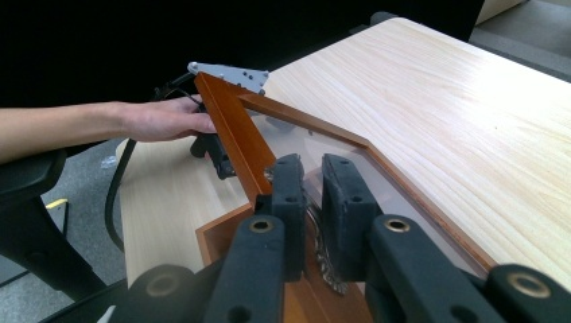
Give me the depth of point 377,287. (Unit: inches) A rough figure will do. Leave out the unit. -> 3
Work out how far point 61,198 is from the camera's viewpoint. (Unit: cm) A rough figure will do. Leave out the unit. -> 142
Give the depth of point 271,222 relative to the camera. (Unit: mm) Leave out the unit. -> 71
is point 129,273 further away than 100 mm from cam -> Yes.
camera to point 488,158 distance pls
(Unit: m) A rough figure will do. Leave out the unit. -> 0.34
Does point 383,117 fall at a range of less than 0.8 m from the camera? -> Yes.
